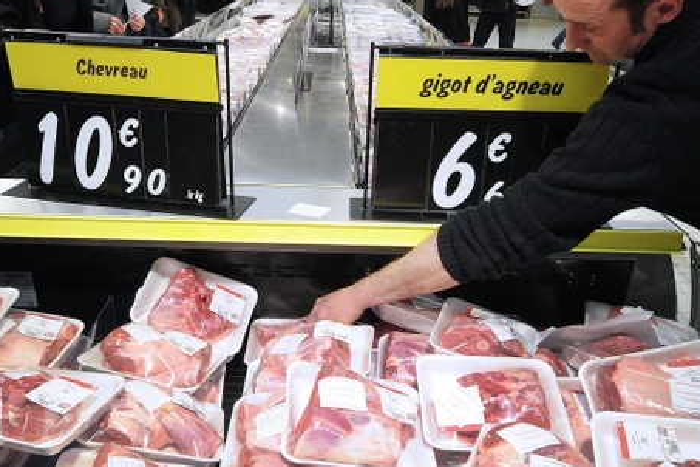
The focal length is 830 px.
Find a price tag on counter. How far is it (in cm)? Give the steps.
Pixel: (470, 121)
Endpoints: (368, 158), (606, 71)
Span in the image = sqrt((606 - 368)**2 + (158 - 71)**2) = 253 px
Physical span ~ 32.7 cm
Depth = focal length * physical span / span in the image = 830 * 32.7 / 253 = 107.3 cm
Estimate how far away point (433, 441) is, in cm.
92.6
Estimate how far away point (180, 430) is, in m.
0.951
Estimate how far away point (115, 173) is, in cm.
113.8
